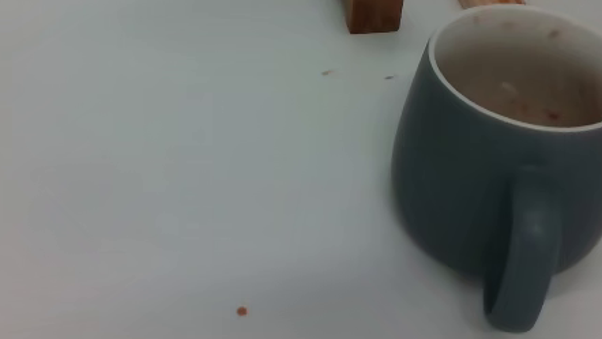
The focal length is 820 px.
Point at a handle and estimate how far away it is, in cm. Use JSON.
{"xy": [523, 264], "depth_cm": 28.6}
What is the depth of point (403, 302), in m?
0.33
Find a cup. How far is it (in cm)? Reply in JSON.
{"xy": [514, 142], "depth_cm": 29.5}
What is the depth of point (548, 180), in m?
0.30
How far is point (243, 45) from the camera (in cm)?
46.4
